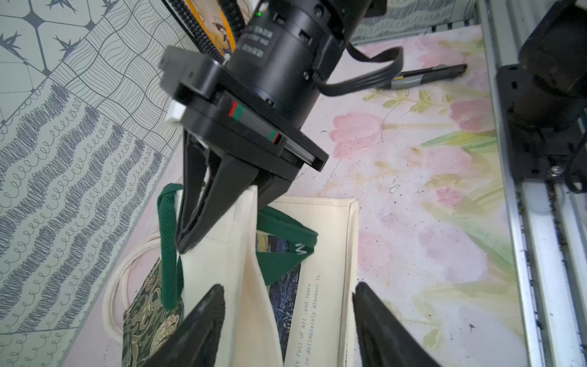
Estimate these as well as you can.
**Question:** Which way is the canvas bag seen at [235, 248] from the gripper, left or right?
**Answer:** Left

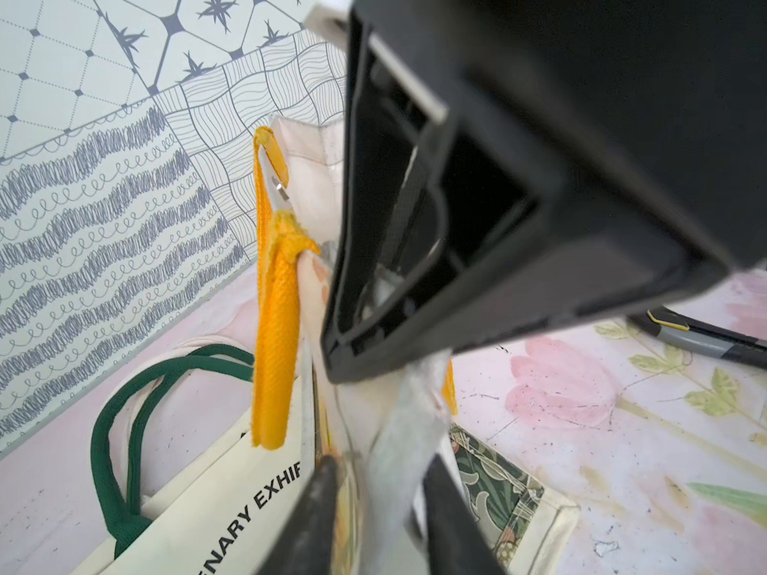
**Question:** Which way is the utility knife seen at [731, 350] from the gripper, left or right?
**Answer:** Right

